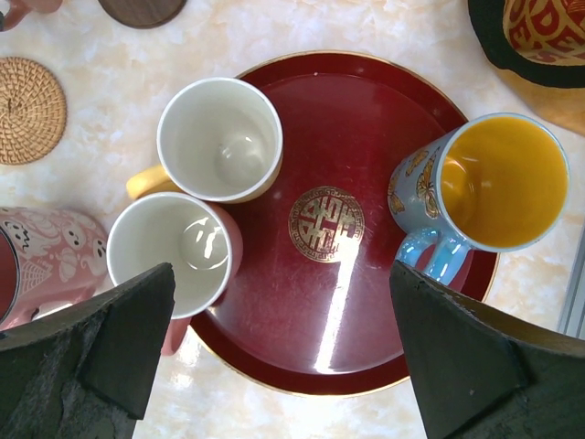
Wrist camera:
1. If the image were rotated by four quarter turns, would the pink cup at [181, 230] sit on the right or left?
left
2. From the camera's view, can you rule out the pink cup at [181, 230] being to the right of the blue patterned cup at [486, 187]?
yes
